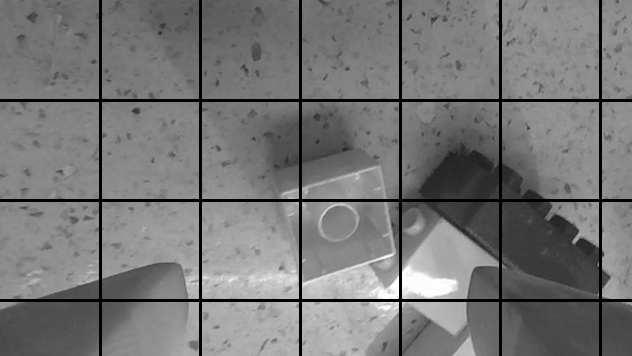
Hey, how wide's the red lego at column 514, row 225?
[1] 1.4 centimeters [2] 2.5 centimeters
2
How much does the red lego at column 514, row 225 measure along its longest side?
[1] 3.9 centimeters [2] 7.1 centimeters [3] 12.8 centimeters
2
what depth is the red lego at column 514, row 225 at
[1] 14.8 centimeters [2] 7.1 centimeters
1
